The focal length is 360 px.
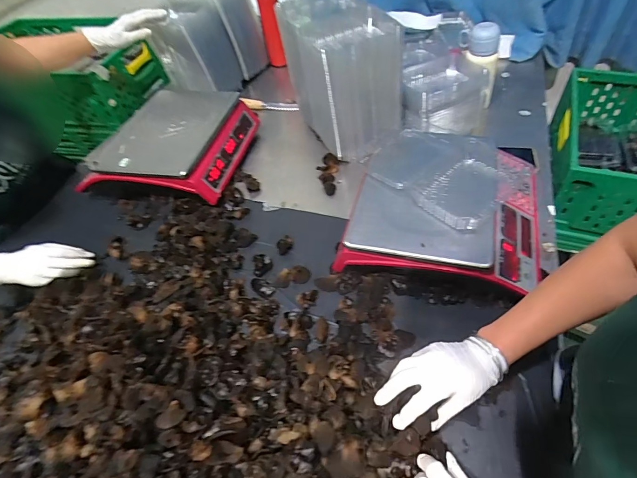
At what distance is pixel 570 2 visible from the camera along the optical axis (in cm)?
97.7

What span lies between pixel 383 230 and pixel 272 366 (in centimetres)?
25.5

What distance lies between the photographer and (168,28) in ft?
3.15

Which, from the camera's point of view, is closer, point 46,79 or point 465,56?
point 465,56

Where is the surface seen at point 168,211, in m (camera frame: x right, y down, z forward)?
(-0.324, -0.059, 0.821)

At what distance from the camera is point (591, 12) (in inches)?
37.94

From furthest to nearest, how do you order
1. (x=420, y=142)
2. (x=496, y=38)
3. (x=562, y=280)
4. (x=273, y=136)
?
(x=273, y=136) > (x=496, y=38) > (x=420, y=142) > (x=562, y=280)

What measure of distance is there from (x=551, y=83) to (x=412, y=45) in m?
0.65

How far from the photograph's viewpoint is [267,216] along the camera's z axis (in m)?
0.77

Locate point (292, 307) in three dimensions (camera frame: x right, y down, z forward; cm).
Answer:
(-4.1, 11.6, 61.0)

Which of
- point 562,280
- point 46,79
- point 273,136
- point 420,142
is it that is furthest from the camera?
point 46,79

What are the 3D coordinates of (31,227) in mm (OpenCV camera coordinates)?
(-626, -25, 857)

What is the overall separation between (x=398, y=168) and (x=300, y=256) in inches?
9.55

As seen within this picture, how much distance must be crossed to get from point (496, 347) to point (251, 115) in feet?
2.62

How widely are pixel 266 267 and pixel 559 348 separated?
1.600 feet

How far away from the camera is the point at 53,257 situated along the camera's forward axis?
69.7cm

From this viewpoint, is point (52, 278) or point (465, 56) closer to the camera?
point (52, 278)

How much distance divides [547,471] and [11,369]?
30.97 inches

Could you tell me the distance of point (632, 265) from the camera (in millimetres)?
351

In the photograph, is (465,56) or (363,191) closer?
(363,191)

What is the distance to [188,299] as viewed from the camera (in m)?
0.62

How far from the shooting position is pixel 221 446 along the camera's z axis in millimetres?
428

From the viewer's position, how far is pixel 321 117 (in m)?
0.85
